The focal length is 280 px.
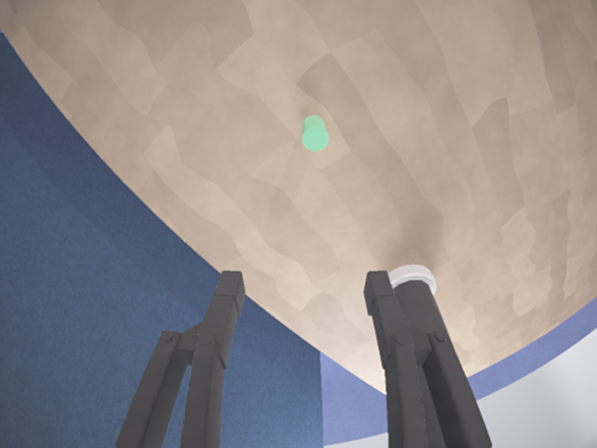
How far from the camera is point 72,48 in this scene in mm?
209

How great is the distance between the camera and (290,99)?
0.26 m

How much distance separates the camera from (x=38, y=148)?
44.0 centimetres

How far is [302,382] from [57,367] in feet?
2.46

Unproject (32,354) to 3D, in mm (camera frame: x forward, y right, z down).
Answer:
(275, -432, 208)

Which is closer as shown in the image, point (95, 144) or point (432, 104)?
point (432, 104)

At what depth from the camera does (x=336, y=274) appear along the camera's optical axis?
1.267ft

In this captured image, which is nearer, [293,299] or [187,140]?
[187,140]

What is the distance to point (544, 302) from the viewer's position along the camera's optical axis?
1.468ft

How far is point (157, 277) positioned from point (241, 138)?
48.3cm

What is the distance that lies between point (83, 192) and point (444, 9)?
2.419 ft

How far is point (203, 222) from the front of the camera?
341 millimetres

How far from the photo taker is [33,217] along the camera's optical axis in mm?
384

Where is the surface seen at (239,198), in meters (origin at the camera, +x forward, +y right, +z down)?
(0.322, -0.068, -0.030)

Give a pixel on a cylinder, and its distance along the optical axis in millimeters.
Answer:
(314,133), 233 millimeters

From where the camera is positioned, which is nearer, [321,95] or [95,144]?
[321,95]

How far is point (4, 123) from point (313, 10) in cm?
69.9

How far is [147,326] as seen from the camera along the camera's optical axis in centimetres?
51.9
